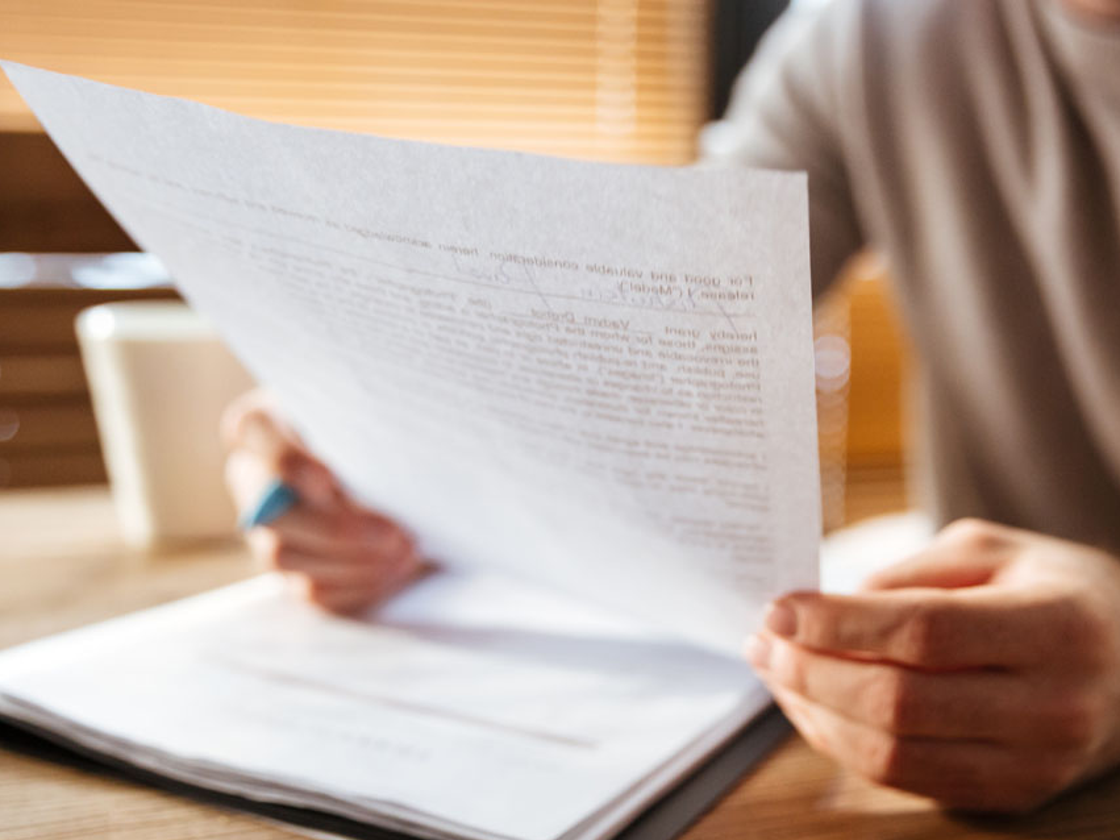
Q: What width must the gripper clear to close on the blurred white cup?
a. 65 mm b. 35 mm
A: a. 65 mm
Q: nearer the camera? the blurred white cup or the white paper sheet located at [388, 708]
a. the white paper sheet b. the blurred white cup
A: a. the white paper sheet
